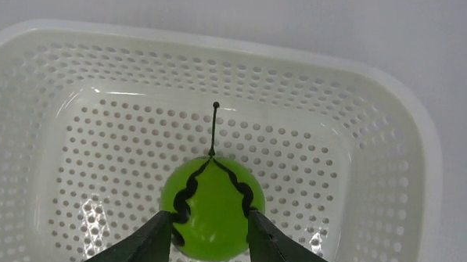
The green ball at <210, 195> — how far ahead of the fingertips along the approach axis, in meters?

0.039 m

